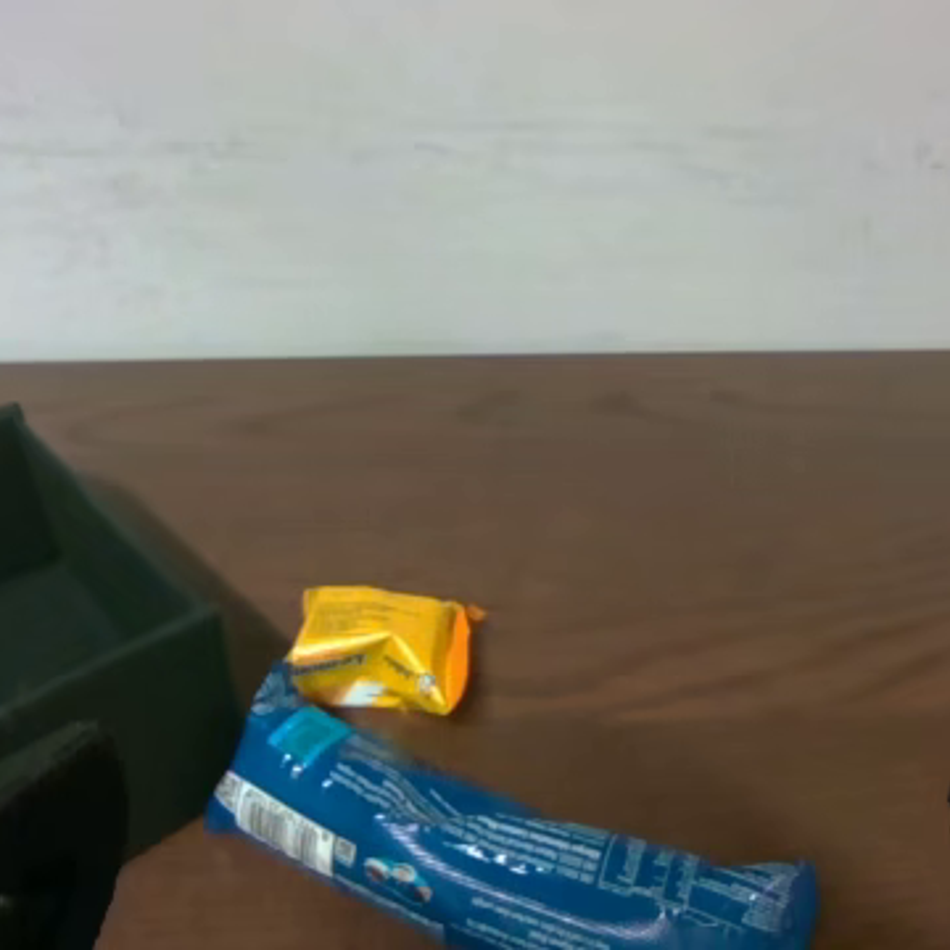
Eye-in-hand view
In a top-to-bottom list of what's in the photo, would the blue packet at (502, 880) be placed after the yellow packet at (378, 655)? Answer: Yes
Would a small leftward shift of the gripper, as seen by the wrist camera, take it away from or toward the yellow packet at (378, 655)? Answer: Toward
